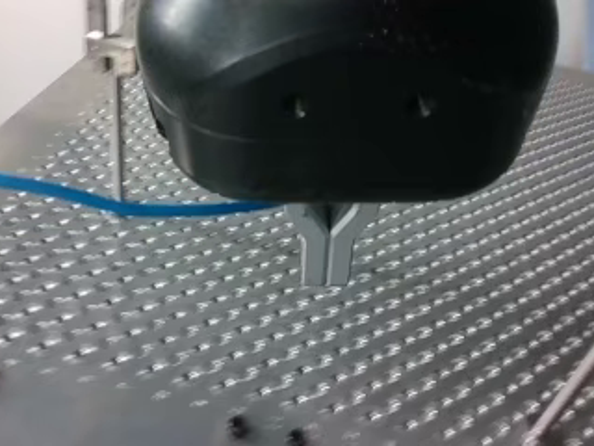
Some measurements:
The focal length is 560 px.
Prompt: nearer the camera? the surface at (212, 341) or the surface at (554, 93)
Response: surface at (212, 341)

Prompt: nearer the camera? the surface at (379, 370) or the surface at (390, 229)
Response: surface at (379, 370)

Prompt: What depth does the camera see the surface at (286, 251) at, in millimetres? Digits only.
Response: 399

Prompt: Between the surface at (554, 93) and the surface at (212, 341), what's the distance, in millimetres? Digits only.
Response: 589

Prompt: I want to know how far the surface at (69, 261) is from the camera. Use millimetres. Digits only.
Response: 357

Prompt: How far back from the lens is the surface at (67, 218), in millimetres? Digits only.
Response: 389

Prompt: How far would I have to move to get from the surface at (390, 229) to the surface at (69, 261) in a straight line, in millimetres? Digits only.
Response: 234

